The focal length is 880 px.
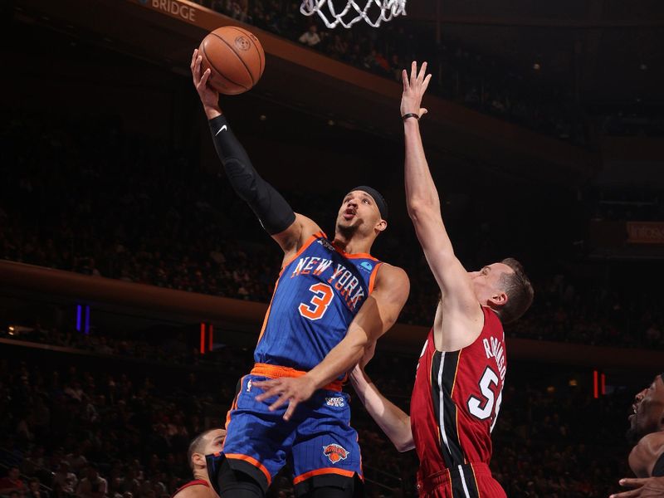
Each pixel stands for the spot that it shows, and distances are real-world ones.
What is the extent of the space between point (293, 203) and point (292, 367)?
18.5 metres

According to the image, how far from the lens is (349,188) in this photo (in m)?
26.9

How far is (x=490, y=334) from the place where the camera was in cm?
418

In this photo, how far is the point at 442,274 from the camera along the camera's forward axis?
4098 millimetres

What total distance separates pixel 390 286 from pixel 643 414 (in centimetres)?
138

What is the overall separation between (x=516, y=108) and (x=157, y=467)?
623 inches

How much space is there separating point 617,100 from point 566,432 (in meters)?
12.2

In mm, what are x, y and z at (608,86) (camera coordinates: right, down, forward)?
(8949, -5246, 28547)

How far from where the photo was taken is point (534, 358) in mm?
22906

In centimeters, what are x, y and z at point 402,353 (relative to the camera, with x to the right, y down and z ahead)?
(182, 267, 2259)

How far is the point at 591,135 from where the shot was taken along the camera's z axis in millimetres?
26359

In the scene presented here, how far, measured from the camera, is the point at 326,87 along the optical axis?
20.3 metres

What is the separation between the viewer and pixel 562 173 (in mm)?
26062

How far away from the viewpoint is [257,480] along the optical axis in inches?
161

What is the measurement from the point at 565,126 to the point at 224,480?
23.5 m

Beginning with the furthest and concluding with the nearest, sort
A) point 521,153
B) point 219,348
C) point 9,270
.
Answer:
point 521,153, point 219,348, point 9,270

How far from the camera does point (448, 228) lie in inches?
1053

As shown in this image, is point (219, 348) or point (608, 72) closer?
point (219, 348)

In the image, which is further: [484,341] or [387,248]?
[387,248]

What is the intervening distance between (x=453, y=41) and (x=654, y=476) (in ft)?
78.0

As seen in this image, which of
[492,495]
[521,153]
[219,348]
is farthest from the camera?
[521,153]

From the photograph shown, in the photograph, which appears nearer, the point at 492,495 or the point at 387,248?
the point at 492,495

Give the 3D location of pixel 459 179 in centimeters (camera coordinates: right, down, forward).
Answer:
(390, -212, 2706)
